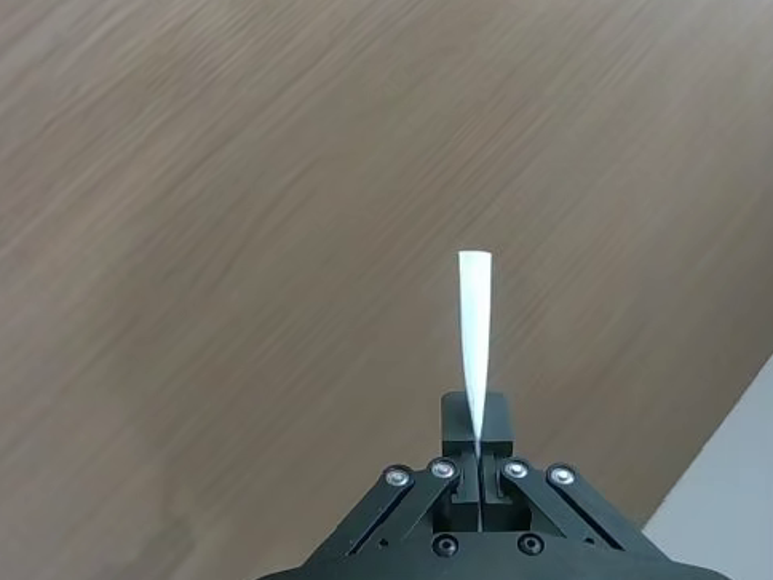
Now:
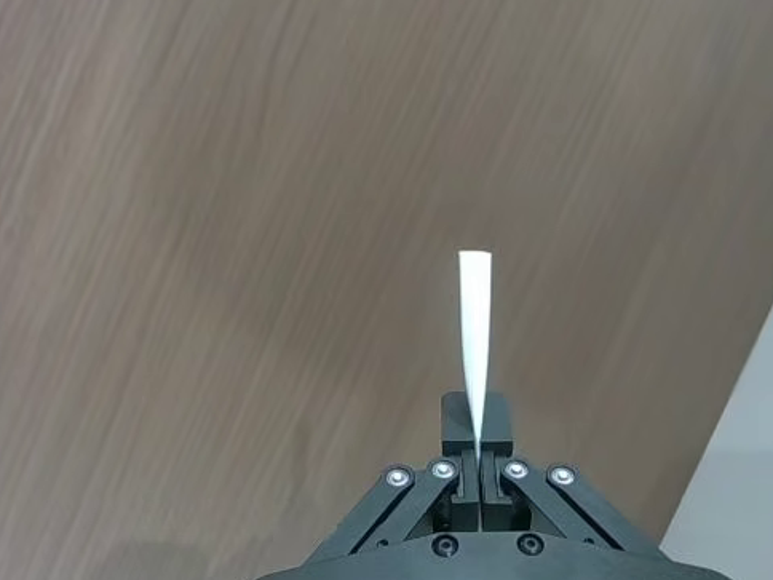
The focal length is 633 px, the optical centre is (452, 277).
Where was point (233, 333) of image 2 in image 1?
[127, 438]
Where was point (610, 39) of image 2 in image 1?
[547, 275]
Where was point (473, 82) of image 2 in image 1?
[422, 279]
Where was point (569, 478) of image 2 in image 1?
on the gripper
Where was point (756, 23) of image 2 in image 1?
[668, 293]
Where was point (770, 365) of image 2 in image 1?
out of view
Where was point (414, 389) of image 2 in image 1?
[274, 534]
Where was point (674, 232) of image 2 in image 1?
[556, 448]
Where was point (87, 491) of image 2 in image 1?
out of view
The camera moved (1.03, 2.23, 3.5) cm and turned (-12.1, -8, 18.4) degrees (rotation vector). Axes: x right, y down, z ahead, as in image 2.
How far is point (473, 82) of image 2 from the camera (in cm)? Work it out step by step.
Same point in image 1: (422, 279)
Lens distortion: small
Corrected for the turn = (422, 279) rotated by (12.1, 8, -18.4) degrees = (490, 141)
Shift in y = 141 - 82 = 59 px
Pixels from centre = 141 - 277 = -136 px
Depth = (focal length * move down - pixels from centre * move ahead) / shift = (633 * 2.23 - (-136) * 3.5) / 59 = (1411.59 - (-476)) / 59 = 1887.59 / 59 = 32.0 cm
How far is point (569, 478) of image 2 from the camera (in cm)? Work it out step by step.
Same point in image 1: it moves with the camera, so can't triangulate
Depth: about 12.5 cm
